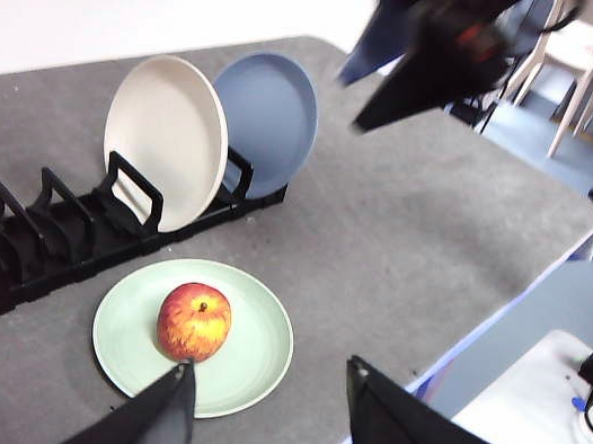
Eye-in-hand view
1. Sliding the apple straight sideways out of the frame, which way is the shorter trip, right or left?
left
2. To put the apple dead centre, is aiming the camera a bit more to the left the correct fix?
yes
